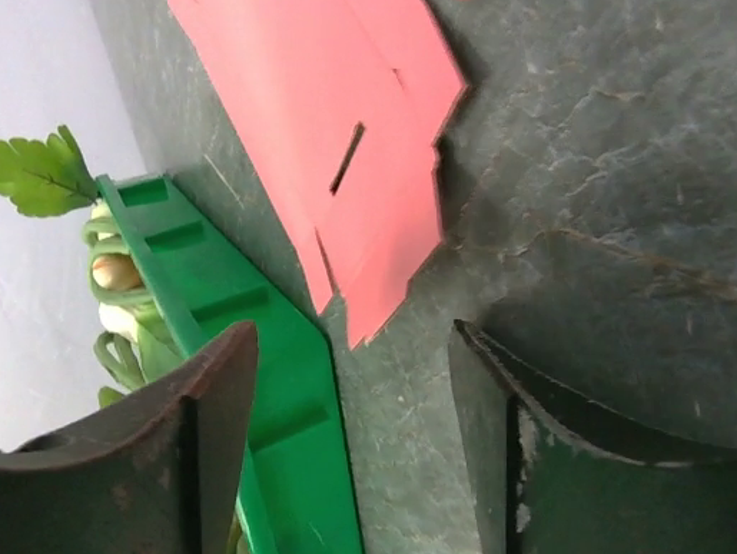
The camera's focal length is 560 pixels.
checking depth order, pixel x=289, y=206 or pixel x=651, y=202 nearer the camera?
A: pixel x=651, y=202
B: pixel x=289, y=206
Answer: A
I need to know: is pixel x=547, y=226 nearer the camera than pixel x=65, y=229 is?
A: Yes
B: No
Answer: A
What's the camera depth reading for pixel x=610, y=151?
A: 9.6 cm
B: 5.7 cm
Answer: A
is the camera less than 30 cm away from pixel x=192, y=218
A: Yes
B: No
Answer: B
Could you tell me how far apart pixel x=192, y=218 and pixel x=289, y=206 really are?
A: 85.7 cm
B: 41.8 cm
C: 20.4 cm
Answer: C
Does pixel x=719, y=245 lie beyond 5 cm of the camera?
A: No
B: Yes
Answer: B
